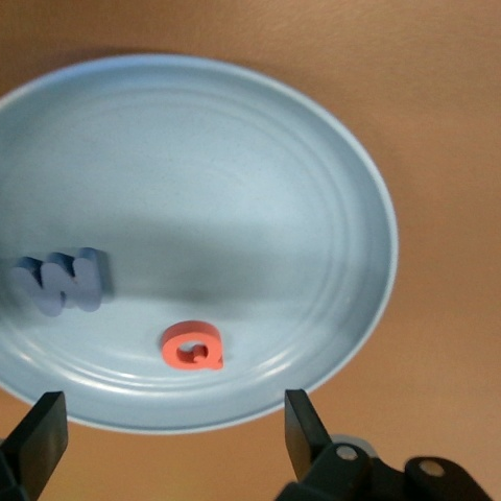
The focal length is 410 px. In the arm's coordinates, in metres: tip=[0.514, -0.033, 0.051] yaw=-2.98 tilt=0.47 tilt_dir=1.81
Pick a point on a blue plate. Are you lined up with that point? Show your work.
Blue plate: at (234, 209)
Going straight down, the gripper lands at: (176, 313)
Offset right in the image ≈ 0.028 m
Offset up in the image ≈ 0.059 m
Image right, in the arm's axes = (cos(yaw), sin(yaw)) = (cos(-2.98), sin(-2.98)) = (-0.987, -0.161)
Image up, in the arm's axes = (-sin(yaw), cos(yaw)) = (0.161, -0.987)
Move = offset right × image right + offset up × image up = 0.028 × (-0.987, -0.161) + 0.059 × (0.161, -0.987) = (-0.018, -0.063) m
Goal = tip + move = (0.514, -0.033) + (-0.018, -0.063) = (0.496, -0.096) m
Distance to move = √((-0.018)² + (-0.063)²) = 0.066 m
Lined up (within 0.02 m)? 0.066 ≥ 0.02, so no
